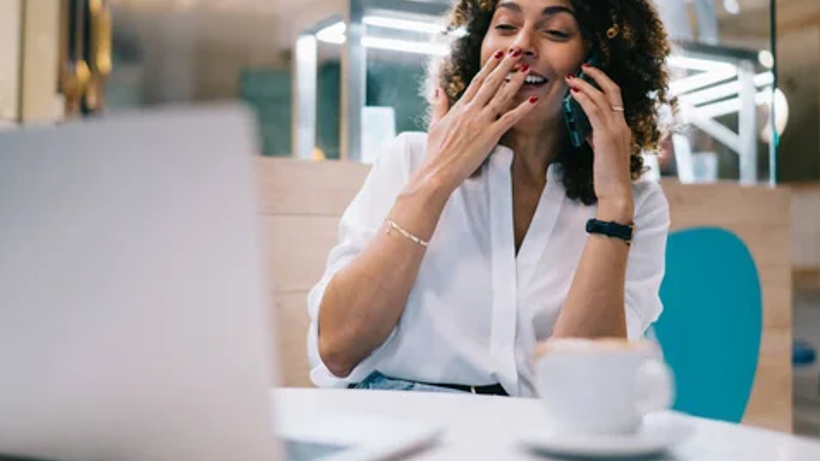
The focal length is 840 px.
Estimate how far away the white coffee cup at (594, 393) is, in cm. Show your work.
Endpoints: (535, 387), (672, 387)
Real size ≈ 10.3 cm
Size in pixels = 672 − 535 = 137 px
Depth = focal length × real size / size in pixels = 840 × 10.3 / 137 = 63.2 cm
